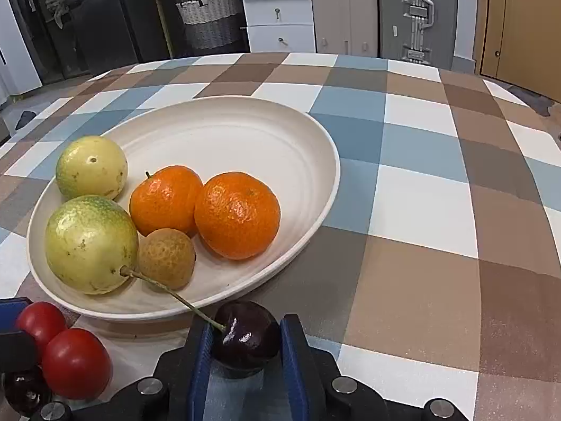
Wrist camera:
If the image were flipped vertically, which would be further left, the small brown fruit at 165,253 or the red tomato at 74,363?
the red tomato
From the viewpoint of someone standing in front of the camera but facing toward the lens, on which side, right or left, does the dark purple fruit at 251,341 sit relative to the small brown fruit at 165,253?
left
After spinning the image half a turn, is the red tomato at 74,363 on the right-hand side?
yes
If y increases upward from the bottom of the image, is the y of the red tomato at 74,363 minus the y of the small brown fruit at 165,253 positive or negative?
negative
